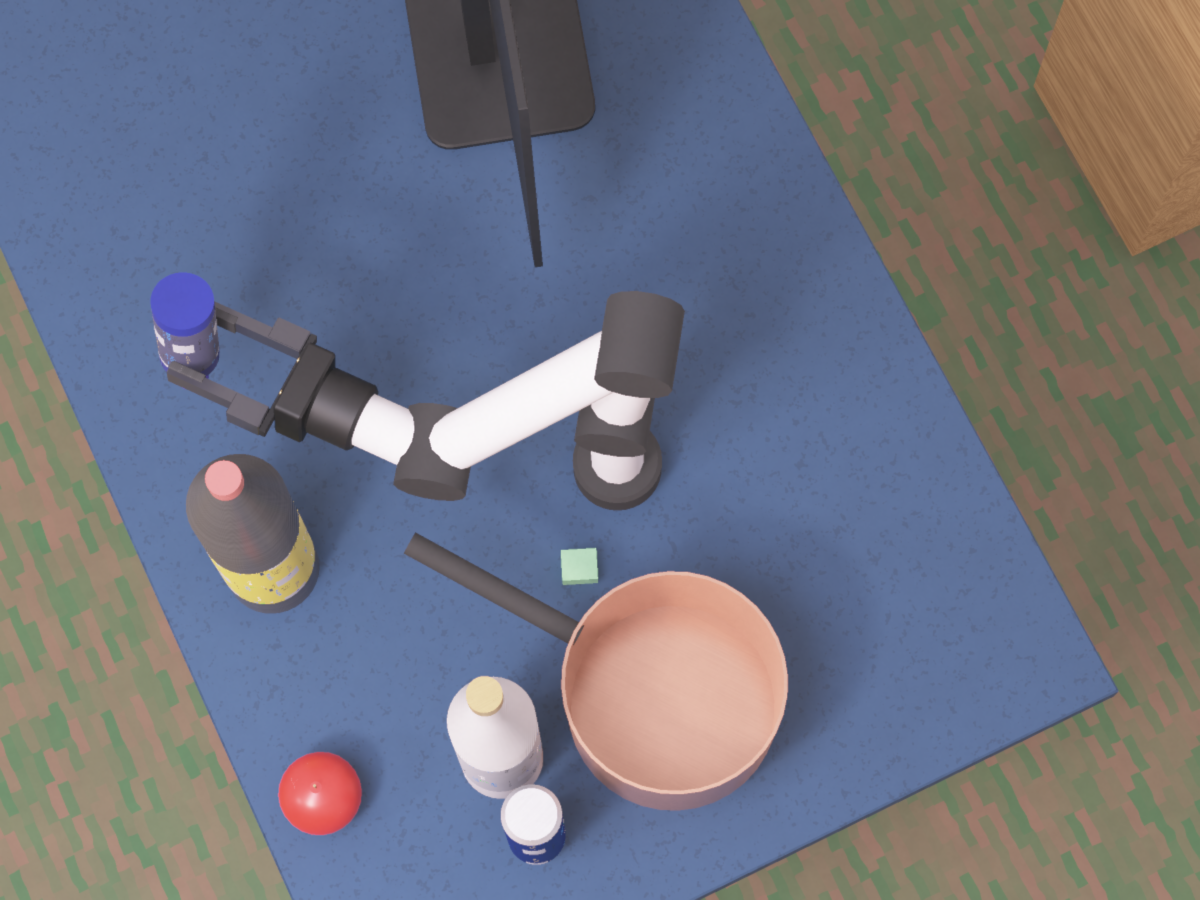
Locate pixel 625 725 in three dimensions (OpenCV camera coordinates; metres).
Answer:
(0.024, 0.254, 2.412)

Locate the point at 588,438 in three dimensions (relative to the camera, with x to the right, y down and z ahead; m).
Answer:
(-0.010, -0.010, 2.281)

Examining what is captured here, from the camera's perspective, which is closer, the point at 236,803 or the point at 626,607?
the point at 626,607

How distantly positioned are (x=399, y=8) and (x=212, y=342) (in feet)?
1.666

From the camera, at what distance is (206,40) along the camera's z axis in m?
2.617

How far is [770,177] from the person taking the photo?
8.427ft

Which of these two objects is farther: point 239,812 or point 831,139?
point 831,139

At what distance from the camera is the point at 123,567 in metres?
3.433

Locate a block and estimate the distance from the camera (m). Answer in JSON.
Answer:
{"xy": [579, 566], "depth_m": 2.442}

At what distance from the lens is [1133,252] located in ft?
11.559

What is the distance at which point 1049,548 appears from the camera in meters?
3.425

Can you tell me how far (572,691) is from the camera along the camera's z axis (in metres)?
2.422

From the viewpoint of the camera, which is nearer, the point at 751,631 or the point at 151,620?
the point at 751,631

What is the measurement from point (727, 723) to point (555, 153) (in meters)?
0.592

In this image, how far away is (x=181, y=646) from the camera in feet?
8.014

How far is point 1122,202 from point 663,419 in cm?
120.4

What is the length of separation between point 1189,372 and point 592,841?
1.436 m

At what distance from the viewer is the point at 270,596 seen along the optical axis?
238.6cm
